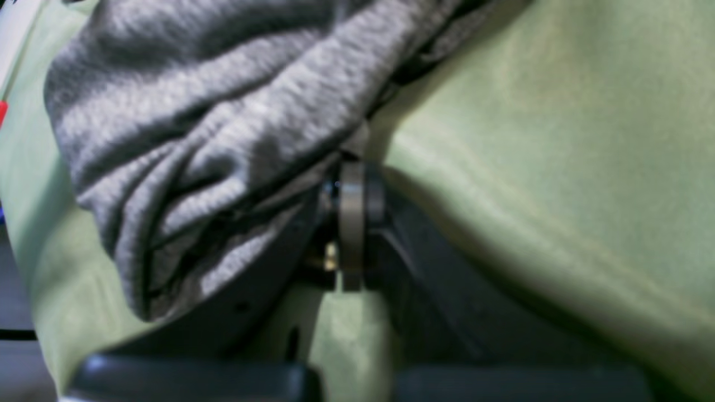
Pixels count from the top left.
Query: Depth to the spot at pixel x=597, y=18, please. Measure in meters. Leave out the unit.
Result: 0.093
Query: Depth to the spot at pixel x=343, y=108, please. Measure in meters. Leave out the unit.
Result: 0.108
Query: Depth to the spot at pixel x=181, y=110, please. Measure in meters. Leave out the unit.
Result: 0.127
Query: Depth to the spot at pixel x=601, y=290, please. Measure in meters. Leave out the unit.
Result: 0.079
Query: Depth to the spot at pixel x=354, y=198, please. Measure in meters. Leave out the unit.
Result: 0.093
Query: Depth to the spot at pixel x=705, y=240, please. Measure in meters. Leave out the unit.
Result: 0.072
